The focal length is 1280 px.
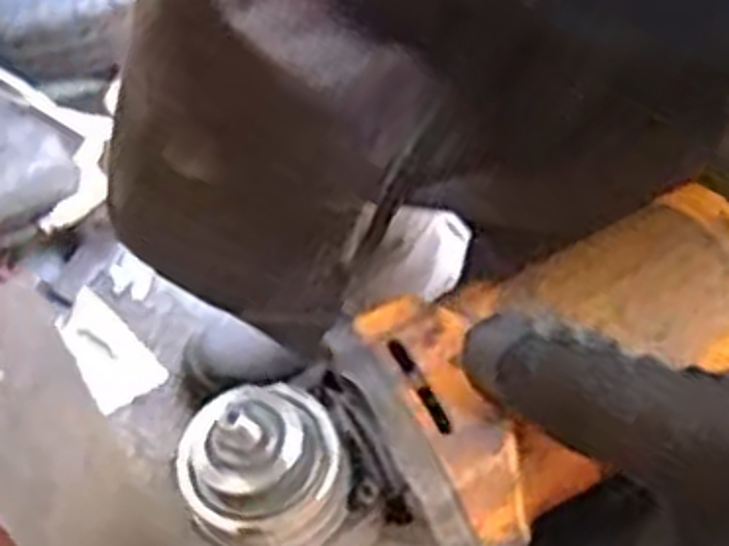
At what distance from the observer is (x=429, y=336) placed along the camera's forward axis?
334 millimetres

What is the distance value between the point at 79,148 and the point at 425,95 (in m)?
0.71

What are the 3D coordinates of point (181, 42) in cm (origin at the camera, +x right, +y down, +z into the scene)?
(-9.7, -12.2, 67.4)

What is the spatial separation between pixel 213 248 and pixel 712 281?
463 mm

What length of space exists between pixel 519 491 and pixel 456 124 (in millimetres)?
272

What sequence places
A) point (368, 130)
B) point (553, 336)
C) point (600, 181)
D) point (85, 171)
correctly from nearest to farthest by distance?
point (553, 336) < point (600, 181) < point (368, 130) < point (85, 171)

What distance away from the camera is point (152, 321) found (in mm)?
1249

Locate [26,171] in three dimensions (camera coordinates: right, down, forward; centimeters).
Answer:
(-32.3, -9.7, 120.8)

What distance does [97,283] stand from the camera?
49.43 inches

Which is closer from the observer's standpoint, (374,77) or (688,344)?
(688,344)

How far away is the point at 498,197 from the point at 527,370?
24.7 centimetres

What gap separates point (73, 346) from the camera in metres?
1.23

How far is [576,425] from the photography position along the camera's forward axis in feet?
1.03

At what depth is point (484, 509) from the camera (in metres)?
0.32

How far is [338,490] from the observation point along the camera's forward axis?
0.32m

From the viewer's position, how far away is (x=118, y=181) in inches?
30.18

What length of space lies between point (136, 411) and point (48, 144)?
10.70 inches

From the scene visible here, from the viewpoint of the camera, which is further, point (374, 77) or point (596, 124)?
point (374, 77)

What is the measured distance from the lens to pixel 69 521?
45.17 inches

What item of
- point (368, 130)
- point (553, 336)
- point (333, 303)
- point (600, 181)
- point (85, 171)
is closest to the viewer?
point (553, 336)

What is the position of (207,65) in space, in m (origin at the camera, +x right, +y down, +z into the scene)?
(-0.083, -0.110, 0.675)

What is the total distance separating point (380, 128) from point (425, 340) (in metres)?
0.27

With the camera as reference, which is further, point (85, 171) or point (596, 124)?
point (85, 171)
